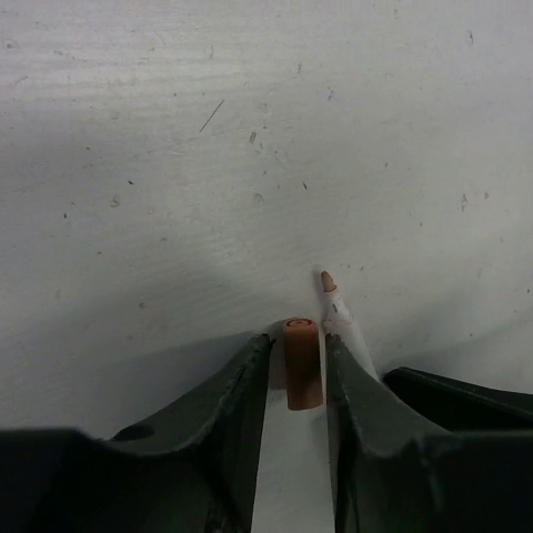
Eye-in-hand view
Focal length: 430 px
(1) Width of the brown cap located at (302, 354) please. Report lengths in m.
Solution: 0.012m
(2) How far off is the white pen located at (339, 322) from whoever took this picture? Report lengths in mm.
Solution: 164mm
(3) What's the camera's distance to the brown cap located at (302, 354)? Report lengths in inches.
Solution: 5.9in
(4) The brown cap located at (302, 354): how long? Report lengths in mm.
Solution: 32mm
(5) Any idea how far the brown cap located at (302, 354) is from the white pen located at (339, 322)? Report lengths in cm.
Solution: 2.2cm
